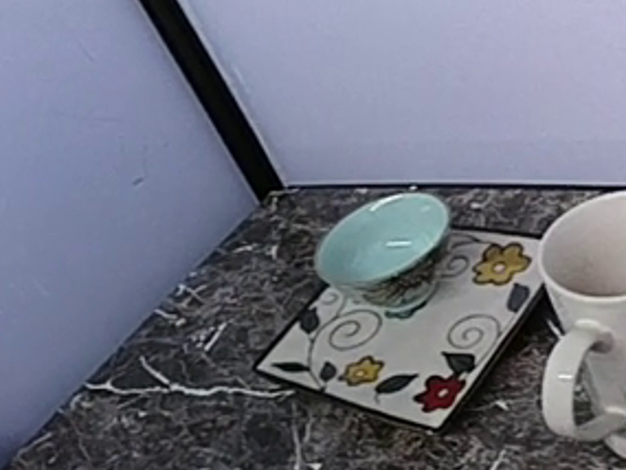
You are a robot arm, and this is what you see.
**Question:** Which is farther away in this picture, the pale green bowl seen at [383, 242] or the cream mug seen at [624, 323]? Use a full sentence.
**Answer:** Of the pale green bowl seen at [383, 242] and the cream mug seen at [624, 323], the more distant from the viewpoint is the pale green bowl.

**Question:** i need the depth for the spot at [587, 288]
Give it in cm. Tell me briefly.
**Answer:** The spot at [587, 288] sits 40.3 centimeters from the camera.

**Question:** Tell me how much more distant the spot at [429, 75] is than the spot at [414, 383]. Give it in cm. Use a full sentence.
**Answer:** The depth of the spot at [429, 75] exceeds that of the spot at [414, 383] by 19.7 centimeters.

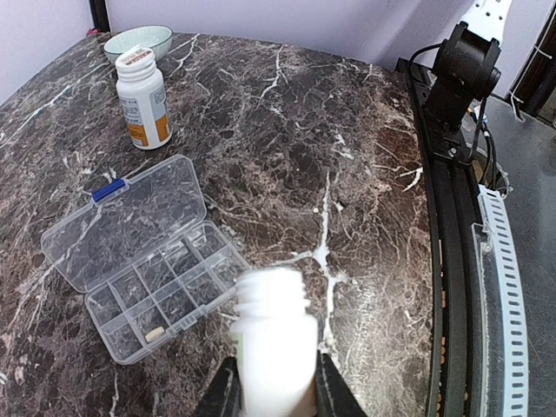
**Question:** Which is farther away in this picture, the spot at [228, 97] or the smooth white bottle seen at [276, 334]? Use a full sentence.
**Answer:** Of the spot at [228, 97] and the smooth white bottle seen at [276, 334], the more distant from the viewpoint is the spot at [228, 97].

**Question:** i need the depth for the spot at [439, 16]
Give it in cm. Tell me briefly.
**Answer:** The spot at [439, 16] sits 41.5 centimeters from the camera.

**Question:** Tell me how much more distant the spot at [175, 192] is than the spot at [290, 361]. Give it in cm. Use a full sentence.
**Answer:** The depth of the spot at [175, 192] exceeds that of the spot at [290, 361] by 14.7 centimeters.

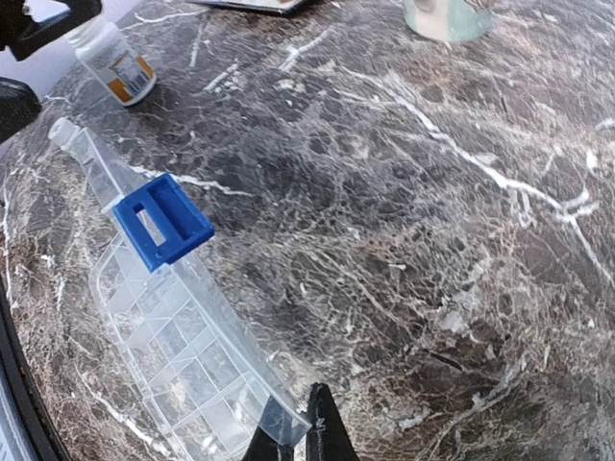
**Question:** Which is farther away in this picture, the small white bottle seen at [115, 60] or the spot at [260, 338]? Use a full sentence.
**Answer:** Of the small white bottle seen at [115, 60] and the spot at [260, 338], the more distant from the viewpoint is the small white bottle seen at [115, 60].

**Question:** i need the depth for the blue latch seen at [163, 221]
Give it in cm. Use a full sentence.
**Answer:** The blue latch seen at [163, 221] sits 8.0 centimeters from the camera.

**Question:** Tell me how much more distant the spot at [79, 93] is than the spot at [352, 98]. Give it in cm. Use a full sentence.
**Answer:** The depth of the spot at [79, 93] exceeds that of the spot at [352, 98] by 16.2 centimeters.

